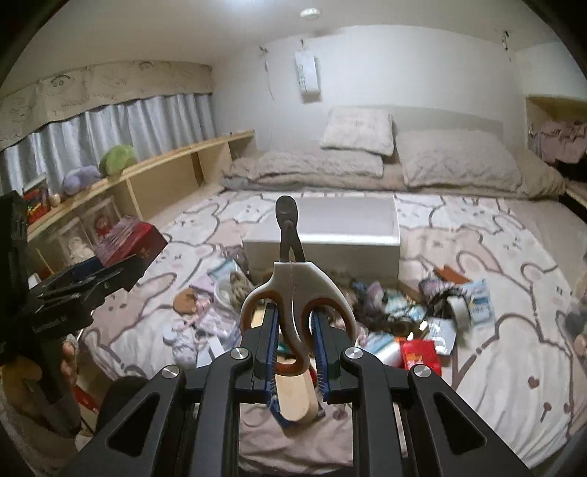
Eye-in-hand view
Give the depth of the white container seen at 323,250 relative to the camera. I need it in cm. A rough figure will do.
39 centimeters.
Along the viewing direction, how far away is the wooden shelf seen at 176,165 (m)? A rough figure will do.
1.12 meters.
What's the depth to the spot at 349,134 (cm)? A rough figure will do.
102 centimeters.
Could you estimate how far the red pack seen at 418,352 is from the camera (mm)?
256 millimeters.
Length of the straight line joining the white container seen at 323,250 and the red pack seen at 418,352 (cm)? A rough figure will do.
23 centimeters.
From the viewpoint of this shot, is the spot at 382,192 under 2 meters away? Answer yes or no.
Yes.
